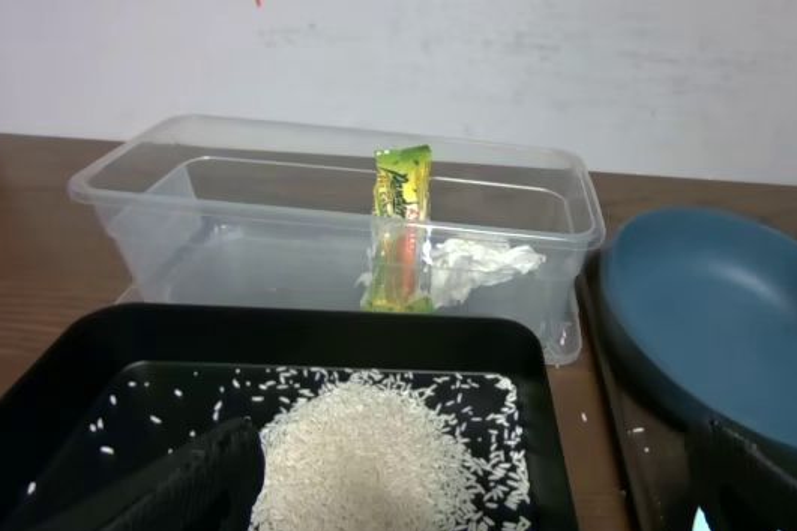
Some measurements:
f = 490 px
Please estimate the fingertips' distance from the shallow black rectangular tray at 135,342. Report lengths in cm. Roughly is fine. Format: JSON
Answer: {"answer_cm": 29}
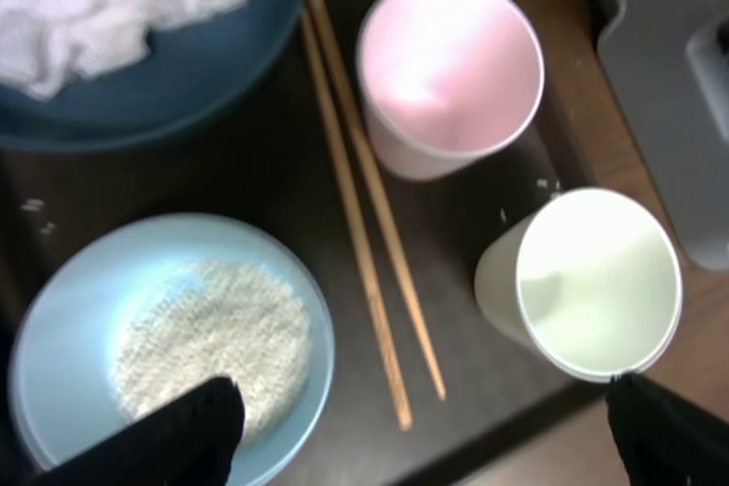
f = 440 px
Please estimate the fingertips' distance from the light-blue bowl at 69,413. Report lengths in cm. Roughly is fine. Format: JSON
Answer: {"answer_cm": 18}
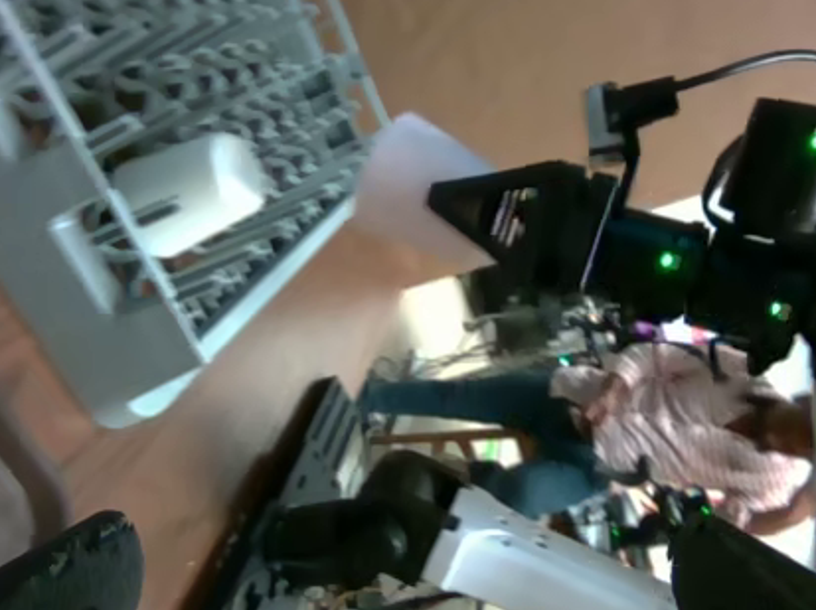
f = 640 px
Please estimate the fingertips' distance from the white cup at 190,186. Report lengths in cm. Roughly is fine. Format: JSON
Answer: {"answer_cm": 37}
